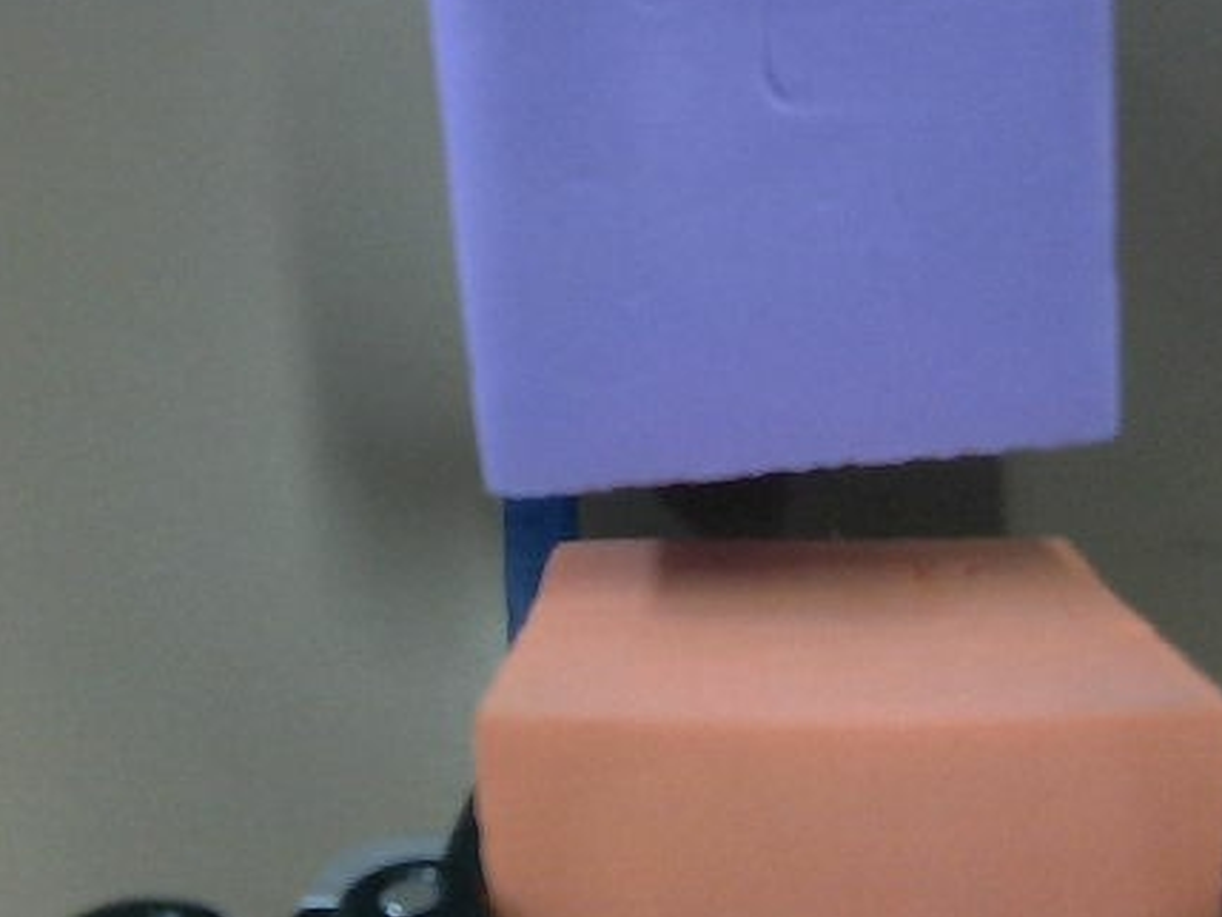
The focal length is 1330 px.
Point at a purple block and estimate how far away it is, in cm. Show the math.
Position in the image: (776, 155)
Edges: (450, 151), (1111, 92)
Size in the image = √((1111 − 450)² + (151 − 92)²) = 664 px
True size ≈ 5.7 cm
Depth = focal length × true size / size in the image = 1330 × 5.7 / 664 = 11.4 cm
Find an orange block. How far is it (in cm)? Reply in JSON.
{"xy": [861, 838], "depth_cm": 11.4}
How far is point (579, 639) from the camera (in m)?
0.13
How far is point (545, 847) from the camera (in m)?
0.11
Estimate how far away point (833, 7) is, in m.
0.11
